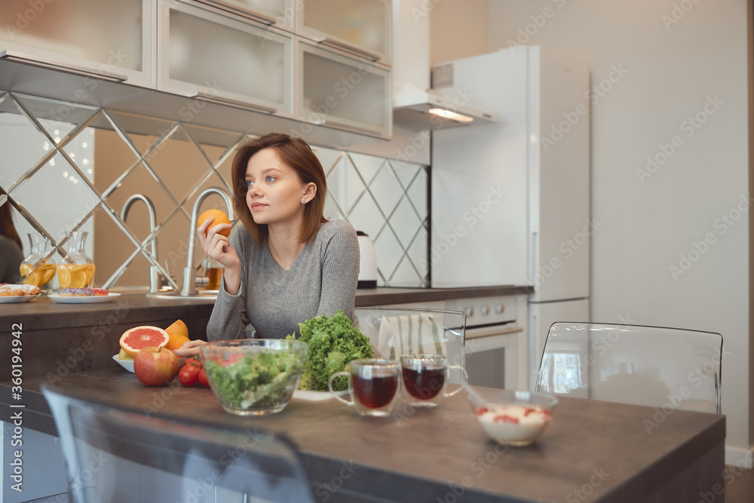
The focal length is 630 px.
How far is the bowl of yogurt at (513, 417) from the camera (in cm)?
82.2
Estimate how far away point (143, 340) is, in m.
1.417
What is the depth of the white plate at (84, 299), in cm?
169.5
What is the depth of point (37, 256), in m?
1.978
